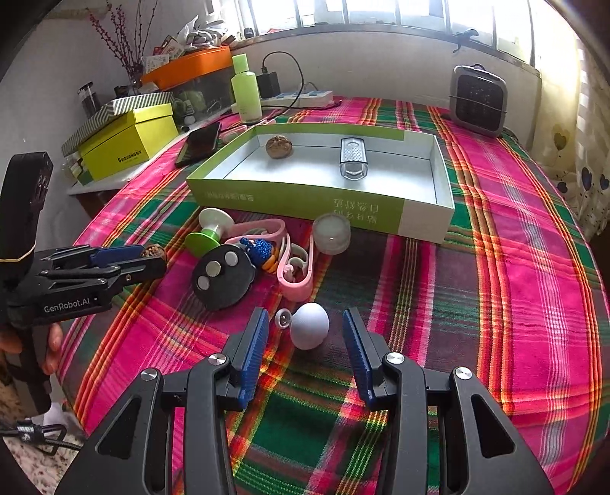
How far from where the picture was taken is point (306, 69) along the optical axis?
20.59 inches

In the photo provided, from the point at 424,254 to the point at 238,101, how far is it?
443 millimetres

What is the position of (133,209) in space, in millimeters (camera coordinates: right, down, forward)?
(-249, -68, 273)

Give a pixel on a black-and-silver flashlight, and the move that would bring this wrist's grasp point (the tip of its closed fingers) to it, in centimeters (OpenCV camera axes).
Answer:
(353, 158), offset (4.7, -13.0, 8.0)

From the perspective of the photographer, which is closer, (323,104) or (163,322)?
(163,322)

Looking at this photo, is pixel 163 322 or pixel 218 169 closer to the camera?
pixel 163 322

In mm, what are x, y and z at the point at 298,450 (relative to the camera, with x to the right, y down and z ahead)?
(-3, 99, 89)

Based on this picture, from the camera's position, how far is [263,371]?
0.396ft

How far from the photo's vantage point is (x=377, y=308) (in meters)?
0.137

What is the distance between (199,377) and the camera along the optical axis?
65mm

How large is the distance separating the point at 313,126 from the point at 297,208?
0.149 meters

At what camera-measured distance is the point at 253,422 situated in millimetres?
101

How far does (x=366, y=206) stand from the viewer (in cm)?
16.1

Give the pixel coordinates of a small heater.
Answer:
[479,101]

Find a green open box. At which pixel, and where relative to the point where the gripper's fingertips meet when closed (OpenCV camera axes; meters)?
[301,200], offset (-0.002, -0.079, 0.050)

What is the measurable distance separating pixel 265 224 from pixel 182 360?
0.117 m

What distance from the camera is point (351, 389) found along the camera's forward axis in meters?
0.108

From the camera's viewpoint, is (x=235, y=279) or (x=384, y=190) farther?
(x=384, y=190)

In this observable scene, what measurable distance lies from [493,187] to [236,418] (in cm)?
32.6

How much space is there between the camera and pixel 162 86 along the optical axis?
0.454m
